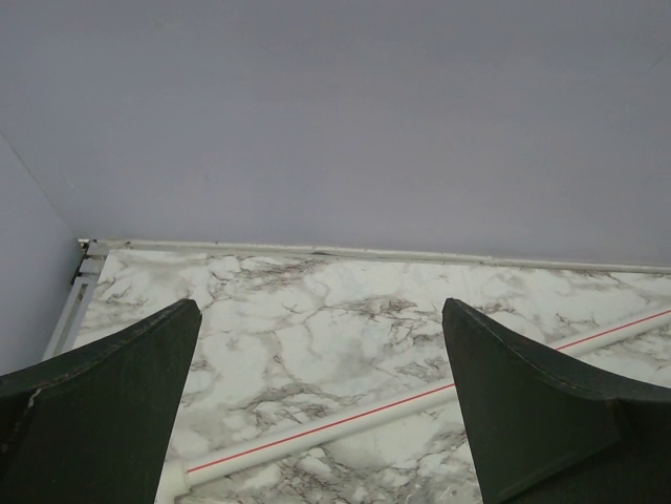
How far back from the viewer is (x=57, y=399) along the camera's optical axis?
7.6 cm

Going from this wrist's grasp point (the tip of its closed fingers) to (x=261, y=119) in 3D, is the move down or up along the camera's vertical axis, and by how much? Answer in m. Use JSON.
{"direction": "up", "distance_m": 0.163}

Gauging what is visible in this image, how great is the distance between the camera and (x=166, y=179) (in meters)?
0.503

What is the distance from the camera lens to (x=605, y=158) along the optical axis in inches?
18.43

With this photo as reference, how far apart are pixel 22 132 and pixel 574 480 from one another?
56.6 centimetres

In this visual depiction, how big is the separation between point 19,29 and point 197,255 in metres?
0.312

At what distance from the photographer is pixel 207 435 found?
45.2cm

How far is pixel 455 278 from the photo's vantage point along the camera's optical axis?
601mm

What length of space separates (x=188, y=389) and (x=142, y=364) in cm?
41.1

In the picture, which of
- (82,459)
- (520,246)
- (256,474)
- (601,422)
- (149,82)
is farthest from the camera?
(520,246)

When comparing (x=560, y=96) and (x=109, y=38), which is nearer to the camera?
(x=109, y=38)

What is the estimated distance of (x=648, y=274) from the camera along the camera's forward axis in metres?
0.638

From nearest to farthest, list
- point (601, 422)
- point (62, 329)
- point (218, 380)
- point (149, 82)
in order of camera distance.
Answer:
point (601, 422) < point (149, 82) < point (218, 380) < point (62, 329)

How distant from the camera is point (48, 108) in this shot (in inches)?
16.51

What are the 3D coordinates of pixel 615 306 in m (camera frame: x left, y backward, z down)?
(-0.407, -0.598, 0.072)

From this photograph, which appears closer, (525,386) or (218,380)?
(525,386)

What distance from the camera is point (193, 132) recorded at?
1.461 ft

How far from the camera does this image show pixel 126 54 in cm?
37.1

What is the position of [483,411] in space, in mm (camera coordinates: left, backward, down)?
(-38, -107, 40)

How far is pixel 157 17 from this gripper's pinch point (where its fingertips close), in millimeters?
330

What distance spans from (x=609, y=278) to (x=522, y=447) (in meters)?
0.661

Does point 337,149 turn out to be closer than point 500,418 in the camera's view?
No

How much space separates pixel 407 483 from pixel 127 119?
1.611 feet

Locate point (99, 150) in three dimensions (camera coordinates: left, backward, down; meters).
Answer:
(0.275, -0.466, -0.122)

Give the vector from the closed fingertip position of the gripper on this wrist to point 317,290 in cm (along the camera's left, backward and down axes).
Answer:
(2.3, -42.0, 2.7)

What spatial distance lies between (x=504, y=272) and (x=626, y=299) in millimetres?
184

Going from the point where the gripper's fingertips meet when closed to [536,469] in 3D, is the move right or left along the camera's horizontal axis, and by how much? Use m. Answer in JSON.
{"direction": "right", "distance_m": 0.045}
